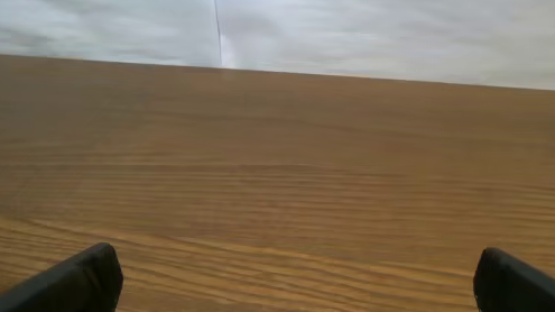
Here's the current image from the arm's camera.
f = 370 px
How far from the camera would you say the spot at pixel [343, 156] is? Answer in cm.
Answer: 42.8 centimetres.
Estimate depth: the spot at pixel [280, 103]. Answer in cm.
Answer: 54.1 centimetres.
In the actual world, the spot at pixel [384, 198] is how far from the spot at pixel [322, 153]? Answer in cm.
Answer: 9.8 centimetres.
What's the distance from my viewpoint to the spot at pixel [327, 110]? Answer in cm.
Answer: 51.9 centimetres.
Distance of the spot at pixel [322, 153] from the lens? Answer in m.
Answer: 0.434 metres.
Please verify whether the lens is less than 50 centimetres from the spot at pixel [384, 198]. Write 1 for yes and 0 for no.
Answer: 1
